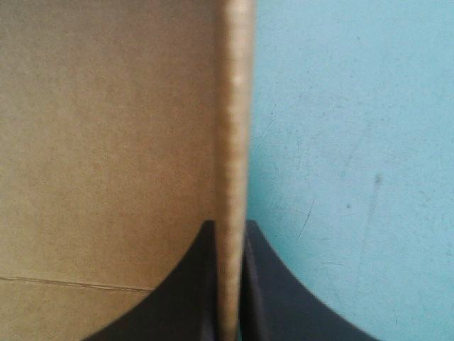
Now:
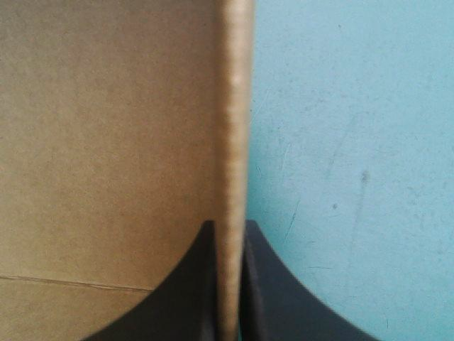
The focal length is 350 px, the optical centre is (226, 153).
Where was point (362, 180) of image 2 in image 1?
[376, 182]
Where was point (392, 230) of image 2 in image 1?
[403, 231]
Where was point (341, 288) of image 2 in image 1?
[352, 284]
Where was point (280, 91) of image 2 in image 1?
[300, 96]
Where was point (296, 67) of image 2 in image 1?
[316, 74]
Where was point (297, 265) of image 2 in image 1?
[311, 260]
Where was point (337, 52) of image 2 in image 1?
[355, 61]
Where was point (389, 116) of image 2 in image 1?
[403, 123]
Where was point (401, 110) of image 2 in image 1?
[415, 118]
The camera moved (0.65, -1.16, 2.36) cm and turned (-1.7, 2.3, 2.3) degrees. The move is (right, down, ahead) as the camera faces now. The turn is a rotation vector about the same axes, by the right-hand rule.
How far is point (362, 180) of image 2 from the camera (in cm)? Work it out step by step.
In image 1: (376, 182)
Lens distortion: small
With the camera's turn undone = (376, 182) rotated by (1.7, -2.3, -2.3) degrees = (360, 166)
Disparity in y = 166 - 180 = -14 px
Pixels from centre = 166 - 153 = 13 px
Depth = (focal length * move down - pixels from centre * move ahead) / disparity = (350 * (-1.16) - 13 * 2.36) / (-14) = (-406 - 30.68) / (-14) = -436.68 / (-14) = 31.2 cm
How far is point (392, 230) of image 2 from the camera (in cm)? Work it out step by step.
In image 1: (403, 231)
Lens distortion: small
With the camera's turn undone = (403, 231) rotated by (1.7, -2.3, -2.3) degrees = (387, 212)
Disparity in y = 212 - 230 = -18 px
Pixels from centre = 212 - 153 = 59 px
Depth = (focal length * move down - pixels from centre * move ahead) / disparity = (350 * (-1.16) - 59 * 2.36) / (-18) = (-406 - 139.24) / (-18) = -545.24 / (-18) = 30.3 cm
